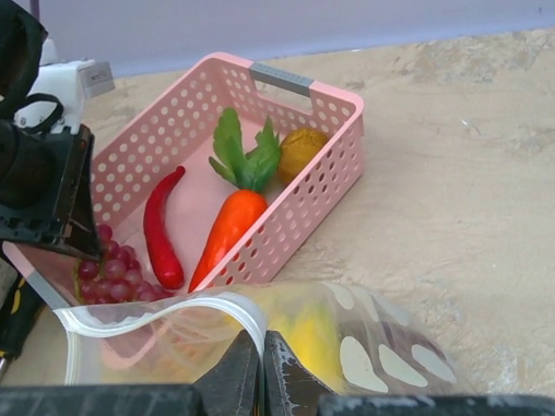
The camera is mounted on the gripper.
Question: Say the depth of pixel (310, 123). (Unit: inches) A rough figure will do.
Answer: 19 inches

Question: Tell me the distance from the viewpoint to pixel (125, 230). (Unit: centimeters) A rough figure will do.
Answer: 51 centimeters

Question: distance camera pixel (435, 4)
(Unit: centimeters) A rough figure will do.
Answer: 57 centimeters

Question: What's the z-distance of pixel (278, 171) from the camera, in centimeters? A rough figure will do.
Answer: 45 centimeters

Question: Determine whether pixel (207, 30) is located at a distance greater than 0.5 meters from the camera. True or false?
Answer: true

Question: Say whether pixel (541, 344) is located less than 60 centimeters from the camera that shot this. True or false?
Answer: true

